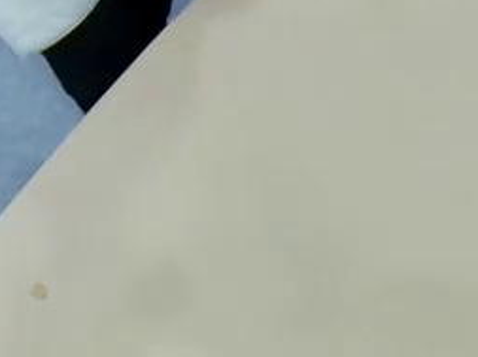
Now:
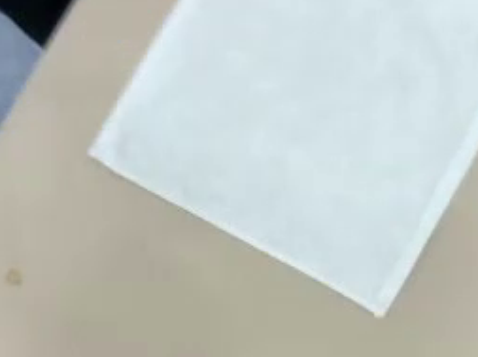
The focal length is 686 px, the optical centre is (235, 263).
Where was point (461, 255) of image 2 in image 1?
[456, 337]
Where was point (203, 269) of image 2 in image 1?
[217, 314]
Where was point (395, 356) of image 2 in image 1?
out of view
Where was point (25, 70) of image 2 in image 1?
[56, 126]
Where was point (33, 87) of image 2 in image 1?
[86, 124]
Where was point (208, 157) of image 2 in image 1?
[239, 215]
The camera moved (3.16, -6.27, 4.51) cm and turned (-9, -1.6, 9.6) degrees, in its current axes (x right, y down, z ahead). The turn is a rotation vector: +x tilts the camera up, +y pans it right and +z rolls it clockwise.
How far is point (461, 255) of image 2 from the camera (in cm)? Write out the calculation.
Same point in image 1: (456, 337)
Lens distortion: too large to triangulate
Depth by eye: about 61.8 cm
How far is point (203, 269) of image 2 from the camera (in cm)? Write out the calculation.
Same point in image 1: (217, 314)
Lens distortion: small
With the camera's turn undone = (217, 314) rotated by (9, 1.6, -9.6) degrees = (236, 207)
Parallax in y = 207 - 269 = -62 px
Pixels from centre = 207 - 263 = -56 px
Depth = (focal length * move down - pixels from centre * move ahead) / parallax = (686 * (-6.27) - (-56) * 4.51) / (-62) = (-4301.22 - (-252.56)) / (-62) = -4048.66 / (-62) = 65.3 cm
